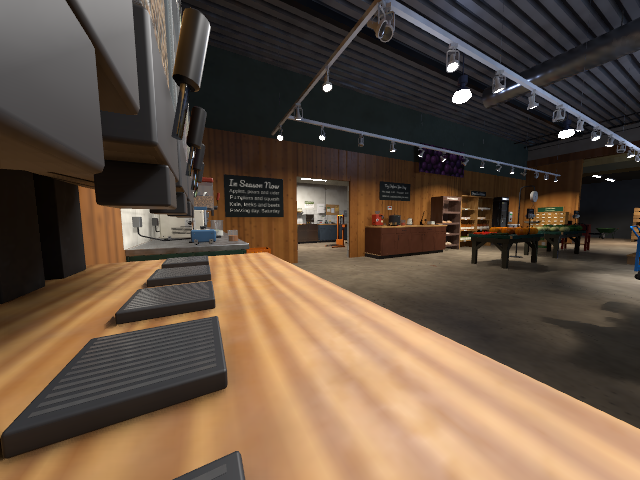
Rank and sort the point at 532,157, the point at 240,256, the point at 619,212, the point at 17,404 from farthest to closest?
1. the point at 619,212
2. the point at 532,157
3. the point at 240,256
4. the point at 17,404

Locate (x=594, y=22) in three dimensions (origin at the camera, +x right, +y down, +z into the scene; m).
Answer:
(4.894, -3.878, 4.017)

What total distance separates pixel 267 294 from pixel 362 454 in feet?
1.21

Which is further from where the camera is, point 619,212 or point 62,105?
point 619,212

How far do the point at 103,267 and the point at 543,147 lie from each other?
15.04 m

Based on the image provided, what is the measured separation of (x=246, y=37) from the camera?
4.30m

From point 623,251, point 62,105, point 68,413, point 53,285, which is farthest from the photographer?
point 623,251

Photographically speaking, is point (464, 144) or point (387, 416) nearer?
point (387, 416)

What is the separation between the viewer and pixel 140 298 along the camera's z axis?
0.41 metres

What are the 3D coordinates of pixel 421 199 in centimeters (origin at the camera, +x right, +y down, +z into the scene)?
(343.2, -136.9, 761.8)

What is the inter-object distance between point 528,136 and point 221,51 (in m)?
12.05

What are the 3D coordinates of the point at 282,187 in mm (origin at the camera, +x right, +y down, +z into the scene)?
(-890, -1246, 5348)

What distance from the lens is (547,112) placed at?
7392 mm

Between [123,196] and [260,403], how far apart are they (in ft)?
0.72

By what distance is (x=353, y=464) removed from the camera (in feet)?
0.49

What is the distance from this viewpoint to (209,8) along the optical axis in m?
3.71

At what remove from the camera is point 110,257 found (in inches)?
43.41

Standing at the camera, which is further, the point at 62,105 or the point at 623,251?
the point at 623,251

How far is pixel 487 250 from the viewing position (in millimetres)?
7774

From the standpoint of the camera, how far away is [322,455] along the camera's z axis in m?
0.15

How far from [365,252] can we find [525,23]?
5.49 metres

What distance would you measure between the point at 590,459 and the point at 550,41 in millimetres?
7397

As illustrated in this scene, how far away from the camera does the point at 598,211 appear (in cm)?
1280.2
